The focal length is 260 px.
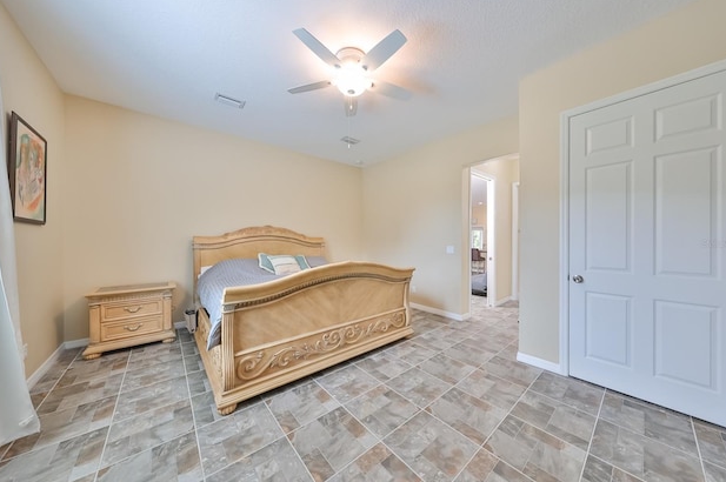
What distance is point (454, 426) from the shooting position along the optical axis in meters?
1.62

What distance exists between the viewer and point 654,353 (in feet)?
5.93

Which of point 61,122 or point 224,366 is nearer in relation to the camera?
point 224,366

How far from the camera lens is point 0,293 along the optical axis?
55.3 inches

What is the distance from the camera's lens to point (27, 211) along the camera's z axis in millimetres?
2074

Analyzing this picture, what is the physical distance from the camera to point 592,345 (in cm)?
208

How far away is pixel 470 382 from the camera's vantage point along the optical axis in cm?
211

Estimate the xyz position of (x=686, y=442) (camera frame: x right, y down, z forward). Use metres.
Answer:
(1.88, 1.17, 1.46)

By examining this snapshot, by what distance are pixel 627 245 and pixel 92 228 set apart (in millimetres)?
5092

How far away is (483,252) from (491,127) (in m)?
5.86

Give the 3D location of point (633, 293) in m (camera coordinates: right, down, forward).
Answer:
(2.02, 0.39, 1.90)

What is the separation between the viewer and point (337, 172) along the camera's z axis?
16.6ft

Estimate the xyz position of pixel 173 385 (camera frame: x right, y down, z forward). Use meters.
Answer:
(-1.52, 1.16, 2.10)

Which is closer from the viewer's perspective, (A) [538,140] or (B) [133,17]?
(B) [133,17]

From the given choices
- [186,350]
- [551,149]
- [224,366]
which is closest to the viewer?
[224,366]

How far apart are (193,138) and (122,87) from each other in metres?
0.89

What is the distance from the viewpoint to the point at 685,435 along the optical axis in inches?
59.7

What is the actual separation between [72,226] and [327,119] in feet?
9.97

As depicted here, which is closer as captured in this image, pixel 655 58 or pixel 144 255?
pixel 655 58

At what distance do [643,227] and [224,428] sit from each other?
317cm

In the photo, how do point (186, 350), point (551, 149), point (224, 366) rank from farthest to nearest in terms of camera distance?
1. point (186, 350)
2. point (551, 149)
3. point (224, 366)

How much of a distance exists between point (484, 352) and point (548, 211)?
154 cm

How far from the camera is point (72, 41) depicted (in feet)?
6.79
